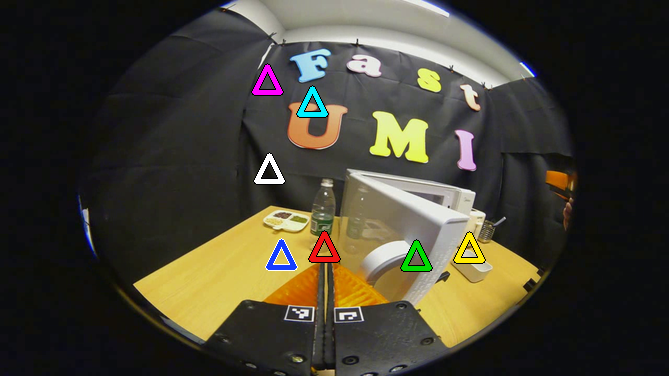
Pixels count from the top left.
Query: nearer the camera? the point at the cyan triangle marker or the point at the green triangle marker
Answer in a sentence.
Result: From the camera's viewpoint, the closer of the point at the cyan triangle marker and the point at the green triangle marker is the point at the green triangle marker.
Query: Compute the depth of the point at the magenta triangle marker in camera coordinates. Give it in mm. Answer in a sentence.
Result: From the lens, the point at the magenta triangle marker is about 744 millimeters away.
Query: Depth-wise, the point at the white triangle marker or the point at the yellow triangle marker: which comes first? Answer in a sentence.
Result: Out of the point at the white triangle marker and the point at the yellow triangle marker, closest to the camera is the point at the yellow triangle marker.
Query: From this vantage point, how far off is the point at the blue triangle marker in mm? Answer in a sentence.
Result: The picture puts the point at the blue triangle marker at a depth of 385 millimeters.
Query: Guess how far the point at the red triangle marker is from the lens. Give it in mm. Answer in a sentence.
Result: The camera sees the point at the red triangle marker at a depth of 427 millimeters.
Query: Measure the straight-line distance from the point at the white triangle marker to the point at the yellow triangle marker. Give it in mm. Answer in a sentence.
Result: A string stretched from the point at the white triangle marker to the point at the yellow triangle marker would measure 1016 millimeters.
